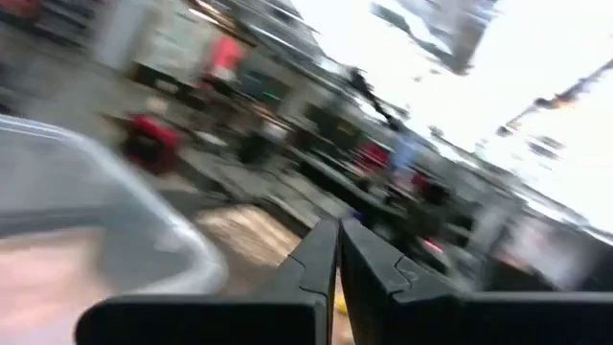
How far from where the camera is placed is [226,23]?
3.85m

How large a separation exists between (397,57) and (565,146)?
1.90 m

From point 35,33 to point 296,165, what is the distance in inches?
130.22

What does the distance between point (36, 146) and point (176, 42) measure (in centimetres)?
416.9

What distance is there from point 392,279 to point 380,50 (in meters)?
3.83

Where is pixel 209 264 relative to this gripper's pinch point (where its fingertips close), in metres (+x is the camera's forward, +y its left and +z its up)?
(0.086, 0.073, -0.037)

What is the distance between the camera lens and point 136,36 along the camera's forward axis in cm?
374.0

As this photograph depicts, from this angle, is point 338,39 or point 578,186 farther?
point 338,39

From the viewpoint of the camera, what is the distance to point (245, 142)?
351.7 cm

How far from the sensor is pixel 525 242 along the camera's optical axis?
114.32 inches

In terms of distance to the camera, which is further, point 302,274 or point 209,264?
point 209,264

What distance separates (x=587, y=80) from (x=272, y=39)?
3314 millimetres

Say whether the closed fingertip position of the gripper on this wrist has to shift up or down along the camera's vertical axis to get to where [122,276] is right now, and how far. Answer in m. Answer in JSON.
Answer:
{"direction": "down", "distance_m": 0.088}

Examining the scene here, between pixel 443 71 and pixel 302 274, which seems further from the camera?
pixel 443 71

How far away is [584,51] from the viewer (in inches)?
113.31

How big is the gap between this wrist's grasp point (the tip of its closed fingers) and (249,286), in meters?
0.34

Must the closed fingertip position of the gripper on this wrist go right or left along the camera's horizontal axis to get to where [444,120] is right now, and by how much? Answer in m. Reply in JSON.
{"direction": "right", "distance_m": 1.468}

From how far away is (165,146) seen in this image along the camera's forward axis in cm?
265.4

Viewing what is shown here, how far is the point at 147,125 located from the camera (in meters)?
2.65

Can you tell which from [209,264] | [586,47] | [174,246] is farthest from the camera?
[586,47]

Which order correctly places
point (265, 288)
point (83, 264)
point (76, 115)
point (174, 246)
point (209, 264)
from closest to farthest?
point (265, 288), point (209, 264), point (174, 246), point (83, 264), point (76, 115)

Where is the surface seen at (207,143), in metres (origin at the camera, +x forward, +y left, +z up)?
(3.497, 1.150, 0.362)

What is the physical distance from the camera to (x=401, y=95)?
3.49m

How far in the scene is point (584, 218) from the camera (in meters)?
2.95

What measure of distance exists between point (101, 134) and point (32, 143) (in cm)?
278.5

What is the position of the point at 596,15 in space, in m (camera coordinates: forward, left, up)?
(2.805, -2.612, 1.452)

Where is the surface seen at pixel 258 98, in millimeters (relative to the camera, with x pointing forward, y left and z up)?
(3873, 638, 963)
